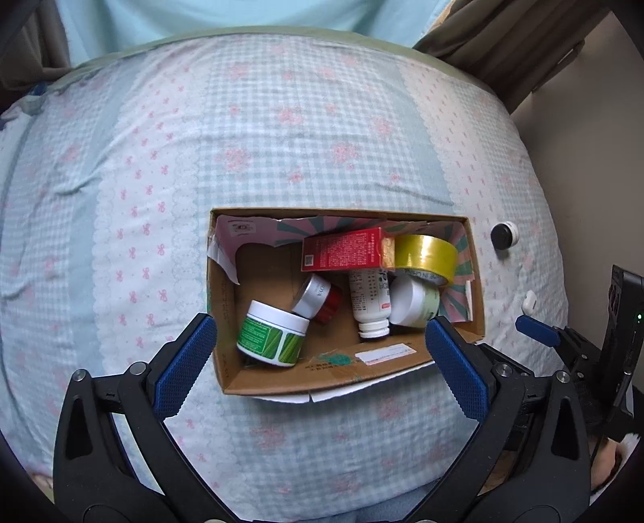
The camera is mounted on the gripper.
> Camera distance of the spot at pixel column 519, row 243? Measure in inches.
17.3 in
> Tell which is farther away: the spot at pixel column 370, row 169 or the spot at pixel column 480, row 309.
the spot at pixel column 370, row 169
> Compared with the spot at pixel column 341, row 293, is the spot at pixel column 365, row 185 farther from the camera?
yes
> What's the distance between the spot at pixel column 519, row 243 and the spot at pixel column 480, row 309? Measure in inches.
12.5 in
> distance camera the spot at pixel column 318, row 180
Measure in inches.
13.7 in
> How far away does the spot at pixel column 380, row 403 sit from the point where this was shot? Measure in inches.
11.6 in
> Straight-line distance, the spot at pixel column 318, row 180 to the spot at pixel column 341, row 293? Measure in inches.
6.5 in
